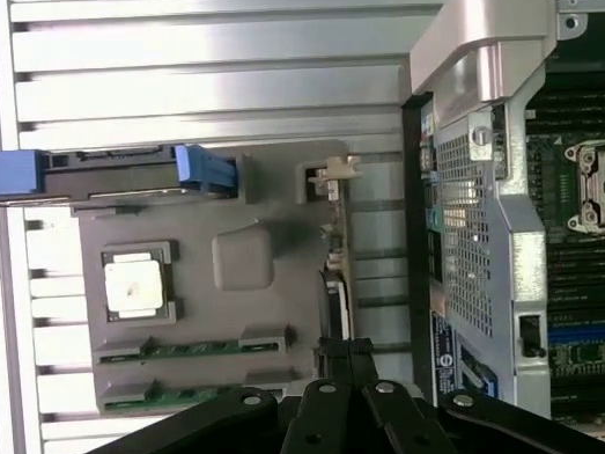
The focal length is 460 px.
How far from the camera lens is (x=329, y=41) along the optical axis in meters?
0.368

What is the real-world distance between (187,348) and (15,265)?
15.8cm

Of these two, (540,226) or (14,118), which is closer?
(540,226)

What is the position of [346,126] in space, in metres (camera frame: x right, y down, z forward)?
(0.036, -0.082, 0.372)

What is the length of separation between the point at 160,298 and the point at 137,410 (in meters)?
0.087

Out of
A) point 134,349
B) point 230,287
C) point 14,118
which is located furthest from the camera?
point 14,118

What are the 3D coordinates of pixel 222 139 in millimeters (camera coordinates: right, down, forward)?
(-65, -71, 374)

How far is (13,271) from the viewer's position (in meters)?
0.384

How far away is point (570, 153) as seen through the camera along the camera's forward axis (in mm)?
349

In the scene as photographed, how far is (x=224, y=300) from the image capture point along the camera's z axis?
1.223 feet

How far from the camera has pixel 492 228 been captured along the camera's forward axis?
0.225m

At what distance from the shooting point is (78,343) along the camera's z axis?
385mm

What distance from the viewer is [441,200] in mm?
313

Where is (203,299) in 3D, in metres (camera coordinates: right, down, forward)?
(-0.080, 0.058, 0.373)

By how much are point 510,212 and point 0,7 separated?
0.414 metres

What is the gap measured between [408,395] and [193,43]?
13.56 inches

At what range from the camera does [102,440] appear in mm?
392

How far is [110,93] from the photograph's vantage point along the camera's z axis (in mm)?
373

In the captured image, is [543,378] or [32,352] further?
[32,352]

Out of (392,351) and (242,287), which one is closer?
(242,287)

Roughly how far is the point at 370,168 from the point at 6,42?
1.024 ft

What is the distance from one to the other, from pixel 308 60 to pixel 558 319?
292 millimetres

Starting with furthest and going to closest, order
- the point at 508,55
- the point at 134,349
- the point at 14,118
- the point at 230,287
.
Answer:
the point at 14,118 > the point at 134,349 > the point at 230,287 > the point at 508,55
